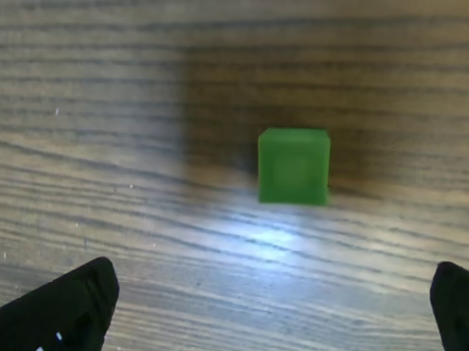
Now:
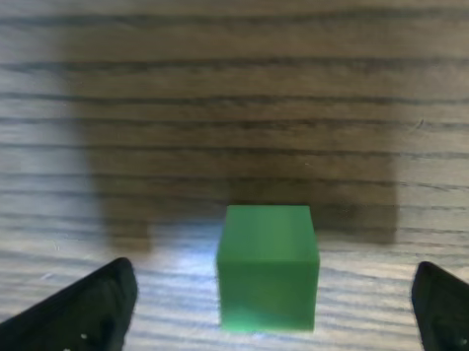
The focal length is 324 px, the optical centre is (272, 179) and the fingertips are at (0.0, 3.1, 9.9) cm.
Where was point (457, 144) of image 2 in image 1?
[434, 81]
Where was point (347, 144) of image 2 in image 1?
[351, 80]
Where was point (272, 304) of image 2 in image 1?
[296, 180]
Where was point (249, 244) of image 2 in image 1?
[281, 136]
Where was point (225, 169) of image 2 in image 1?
[266, 100]
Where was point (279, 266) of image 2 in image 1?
[301, 145]
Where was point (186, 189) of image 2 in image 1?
[238, 116]
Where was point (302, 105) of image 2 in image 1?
[322, 52]
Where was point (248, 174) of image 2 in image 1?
[283, 103]
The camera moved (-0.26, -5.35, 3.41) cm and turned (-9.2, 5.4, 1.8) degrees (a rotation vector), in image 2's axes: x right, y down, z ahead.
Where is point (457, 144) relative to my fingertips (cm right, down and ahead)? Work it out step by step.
In image 1: (434, 81)
Lens distortion: small
With the camera's turn undone = (434, 81) rotated by (9.2, -5.4, -1.8) degrees = (402, 22)
Disparity in y = 22 - 144 = -122 px
Pixels from centre = 22 - 179 = -157 px
Depth = (focal length * move down - pixels from centre * move ahead) / disparity = (324 * (-5.35) - (-157) * 3.41) / (-122) = (-1733.4 - (-535.37)) / (-122) = -1198.03 / (-122) = 9.8 cm
Right of the camera = (x - centre x) * depth / focal length = (457 - 272) * 9.8 / 324 = 5.6 cm
Down from the camera = (y - centre y) * depth / focal length = (144 - 179) * 9.8 / 324 = -1.1 cm
From the fingertips = (right, down, depth) - fingertips = (5.6, -1.1, 9.8) - (0.0, 3.1, 9.9) = (5.6, -4.2, -0.1) cm
Between the fingers? no
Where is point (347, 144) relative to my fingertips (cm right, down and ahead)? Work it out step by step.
In image 1: (351, 80)
Lens distortion: small
With the camera's turn undone = (351, 80) rotated by (9.2, -5.4, -1.8) degrees = (319, 20)
Disparity in y = 20 - 144 = -124 px
Pixels from centre = 20 - 179 = -159 px
Depth = (focal length * move down - pixels from centre * move ahead) / disparity = (324 * (-5.35) - (-159) * 3.41) / (-124) = (-1733.4 - (-542.19)) / (-124) = -1191.21 / (-124) = 9.6 cm
Right of the camera = (x - centre x) * depth / focal length = (347 - 272) * 9.6 / 324 = 2.2 cm
Down from the camera = (y - centre y) * depth / focal length = (144 - 179) * 9.6 / 324 = -1.0 cm
From the fingertips = (right, down, depth) - fingertips = (2.2, -1.0, 9.6) - (0.0, 3.1, 9.9) = (2.2, -4.1, -0.3) cm
Between the fingers? no
